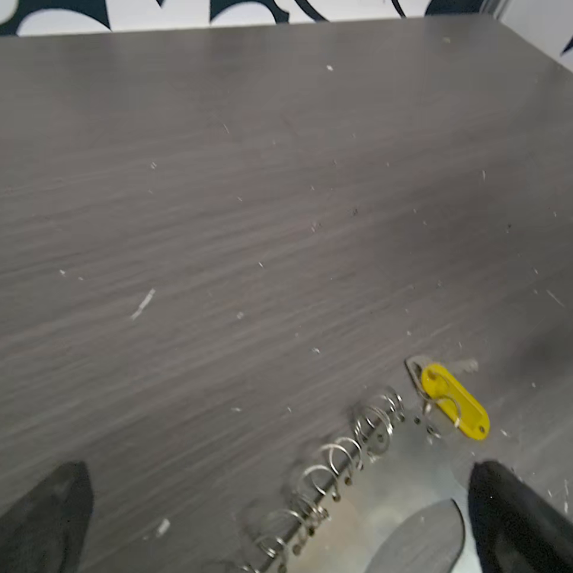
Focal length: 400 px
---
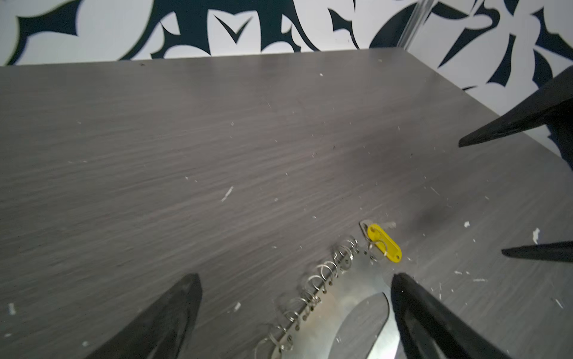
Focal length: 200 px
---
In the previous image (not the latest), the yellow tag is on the right.
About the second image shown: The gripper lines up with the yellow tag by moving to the right.
